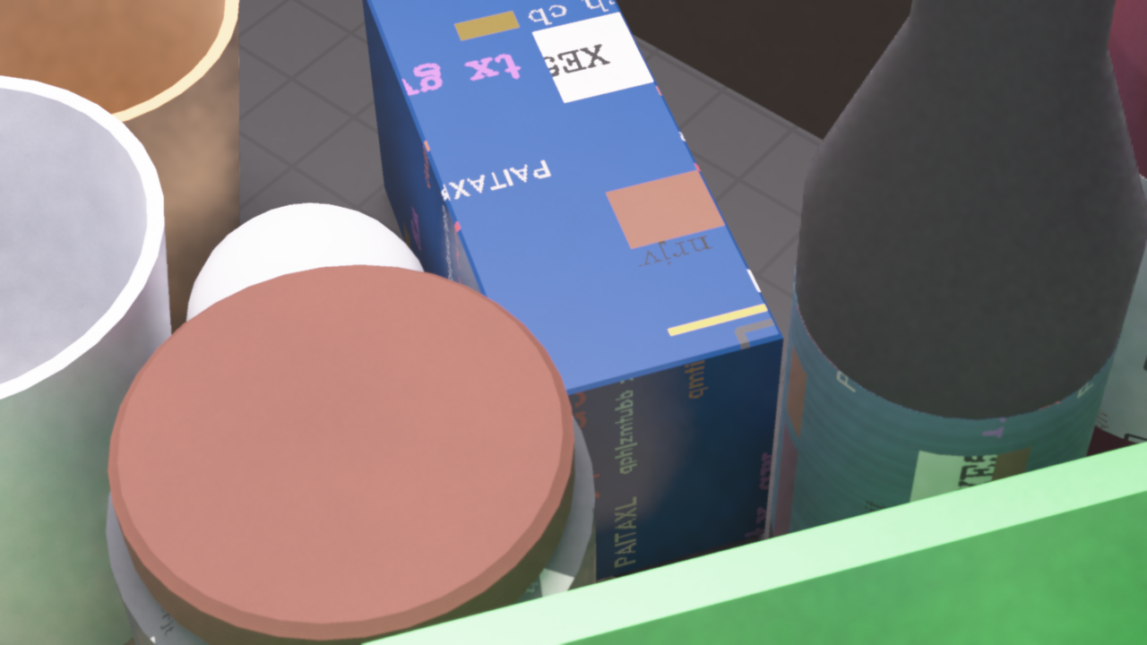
Question: Tell me which of the jar at pixel 345,466 and the box at pixel 588,251 is more distant from the lens. Reply in plain English.
Answer: The box is the more distant one.

Question: Say the depth of the point at 1022,229. Reply in plain English.
Answer: 13.7 inches.

Question: Please report the distance between the lens and the point at 544,495. Reply in plain English.
Answer: I'd say 14.6 inches.

